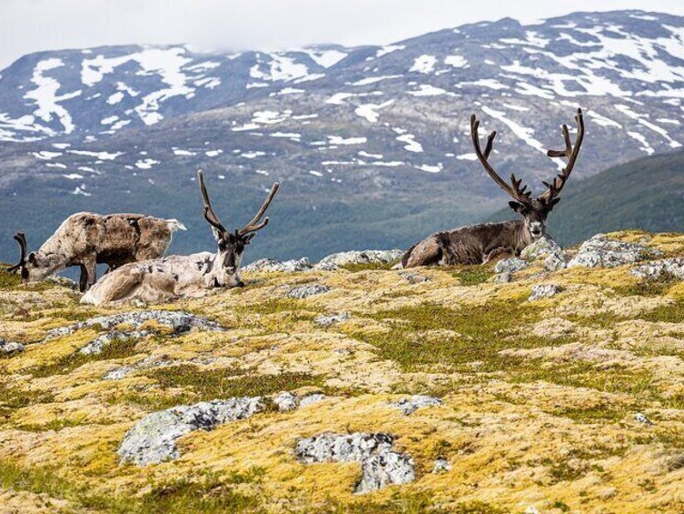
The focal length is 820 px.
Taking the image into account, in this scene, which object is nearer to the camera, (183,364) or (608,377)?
(608,377)

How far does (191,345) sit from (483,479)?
14935mm

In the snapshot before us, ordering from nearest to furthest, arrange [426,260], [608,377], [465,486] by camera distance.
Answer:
[465,486]
[608,377]
[426,260]

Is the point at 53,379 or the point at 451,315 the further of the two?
the point at 451,315

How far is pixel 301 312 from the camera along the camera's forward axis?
103 feet

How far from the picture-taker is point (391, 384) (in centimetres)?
1923

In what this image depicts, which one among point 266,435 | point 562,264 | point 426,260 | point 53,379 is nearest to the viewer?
point 266,435

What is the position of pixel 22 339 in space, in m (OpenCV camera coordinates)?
(-10.95, 2.83, 28.04)

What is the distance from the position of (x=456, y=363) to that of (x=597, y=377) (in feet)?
13.2

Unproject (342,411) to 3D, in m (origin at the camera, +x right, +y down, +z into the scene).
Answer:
(0.00, 3.17, 16.77)

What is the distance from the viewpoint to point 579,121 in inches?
1729

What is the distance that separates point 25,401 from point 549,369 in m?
13.4

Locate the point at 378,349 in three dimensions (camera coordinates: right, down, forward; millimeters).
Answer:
(1074, 2738, 24152)

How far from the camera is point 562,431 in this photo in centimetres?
1430

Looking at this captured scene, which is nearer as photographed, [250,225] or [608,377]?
[608,377]

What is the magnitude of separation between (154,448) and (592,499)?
27.3ft

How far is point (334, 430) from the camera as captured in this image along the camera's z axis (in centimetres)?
1531

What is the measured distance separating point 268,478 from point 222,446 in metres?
2.15

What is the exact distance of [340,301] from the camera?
34.2 meters

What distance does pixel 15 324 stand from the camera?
30250mm

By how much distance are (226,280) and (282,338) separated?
13.5m

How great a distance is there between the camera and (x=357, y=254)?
51.6 meters

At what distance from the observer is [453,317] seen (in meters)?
29.1
